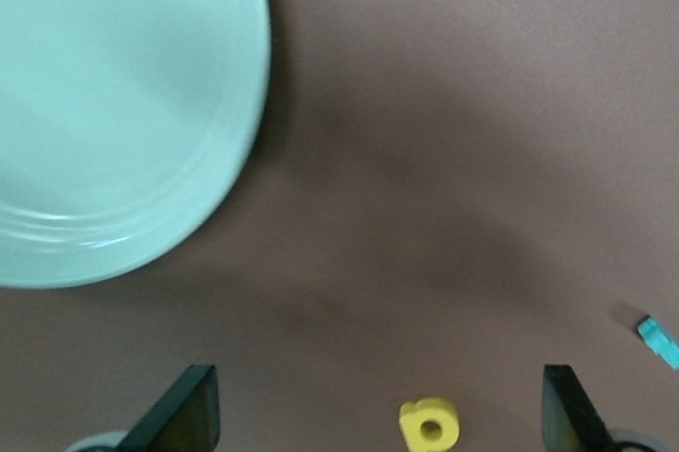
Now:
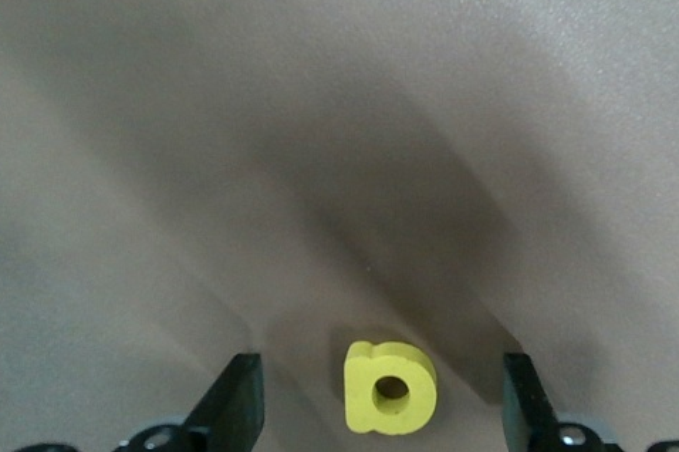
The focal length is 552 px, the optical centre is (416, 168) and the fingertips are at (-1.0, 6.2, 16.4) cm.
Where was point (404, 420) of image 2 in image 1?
[441, 443]
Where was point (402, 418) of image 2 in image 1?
[440, 443]
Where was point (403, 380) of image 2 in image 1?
[436, 420]
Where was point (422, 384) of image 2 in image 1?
[448, 420]
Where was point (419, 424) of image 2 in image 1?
[450, 444]
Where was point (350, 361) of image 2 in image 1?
[402, 416]
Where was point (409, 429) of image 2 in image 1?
[445, 449]
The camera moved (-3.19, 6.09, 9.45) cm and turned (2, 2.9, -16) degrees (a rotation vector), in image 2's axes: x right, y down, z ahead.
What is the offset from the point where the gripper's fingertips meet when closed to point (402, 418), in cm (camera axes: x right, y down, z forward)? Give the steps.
In image 1: (440, 443)
Lens distortion: small
With the camera's turn undone = (440, 443) rotated by (-2, -2.9, 16) degrees = (332, 460)
Disparity in x = 332 - 402 = -70 px
Pixels from centre = 332 - 416 = -84 px
Depth = (focal length × move right - pixels from centre × move ahead) / disparity = (552 × (-3.19) - (-84) × 9.45) / (-70) = (-1760.88 - (-793.8)) / (-70) = -967.08 / (-70) = 13.8 cm
Right of the camera = (x - centre x) × depth / focal length = (402 - 416) × 13.8 / 552 = -0.4 cm
Down from the camera = (y - centre y) × depth / focal length = (418 - 168) × 13.8 / 552 = 6.2 cm
From the fingertips = (right, down, depth) - fingertips = (-0.4, 6.2, 13.8) - (-1.0, 6.2, 16.4) = (0.6, 0.0, -2.6) cm
Would the fingertips close on that exact spot? maybe
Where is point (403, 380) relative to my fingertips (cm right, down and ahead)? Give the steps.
In image 1: (436, 420)
Lens distortion: small
With the camera's turn undone = (436, 420) rotated by (-2, -2.9, 16) degrees = (334, 436)
Disparity in x = 334 - 403 = -69 px
Pixels from centre = 334 - 416 = -82 px
Depth = (focal length × move right - pixels from centre × move ahead) / disparity = (552 × (-3.19) - (-82) × 9.45) / (-69) = (-1760.88 - (-774.9)) / (-69) = -985.98 / (-69) = 14.3 cm
Right of the camera = (x - centre x) × depth / focal length = (403 - 416) × 14.3 / 552 = -0.3 cm
Down from the camera = (y - centre y) × depth / focal length = (380 - 168) × 14.3 / 552 = 5.5 cm
From the fingertips = (right, down, depth) - fingertips = (-0.3, 5.5, 14.3) - (-1.0, 6.2, 16.4) = (0.7, -0.7, -2.1) cm
Would the fingertips close on that exact spot? yes
